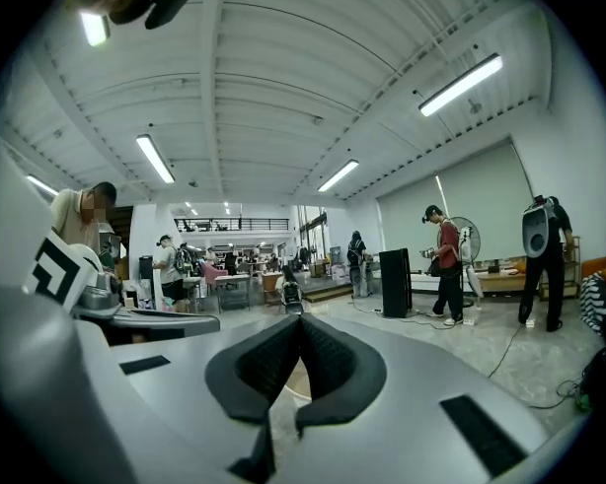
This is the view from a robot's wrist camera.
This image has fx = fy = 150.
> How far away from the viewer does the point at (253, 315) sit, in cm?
268.8 centimeters.
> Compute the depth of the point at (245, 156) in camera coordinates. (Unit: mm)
2247 millimeters.
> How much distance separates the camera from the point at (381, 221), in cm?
385.3 centimeters.
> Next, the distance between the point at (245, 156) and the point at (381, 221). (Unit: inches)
144.4 inches.
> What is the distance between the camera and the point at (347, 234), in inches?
190.5 inches.
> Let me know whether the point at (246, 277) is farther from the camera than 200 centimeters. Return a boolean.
True
